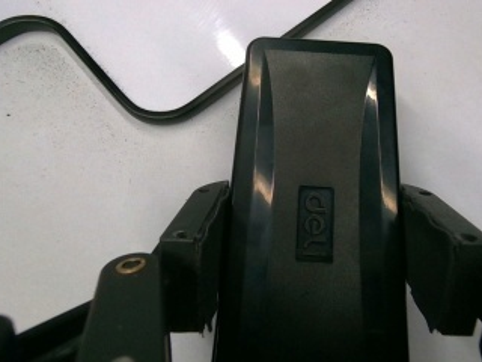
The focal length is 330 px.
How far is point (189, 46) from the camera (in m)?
0.13
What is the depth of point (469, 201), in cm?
11.8
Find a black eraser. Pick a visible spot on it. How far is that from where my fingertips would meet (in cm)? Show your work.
Where the fingertips would meet: at (302, 199), depth ≈ 11.2 cm
Black eraser: at (312, 187), depth ≈ 8.2 cm
Forward = object depth - fingertip depth = 8.2 - 11.2 = -3.0 cm
Right of the fingertips ≈ 0.0 cm
Down from the fingertips ≈ -0.5 cm
Distance = sqrt(forward^2 + right^2 + down^2) = sqrt((-3.0)^2 + 0.0^2 + (-0.5)^2) = 3.0 cm
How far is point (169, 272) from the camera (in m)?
0.06
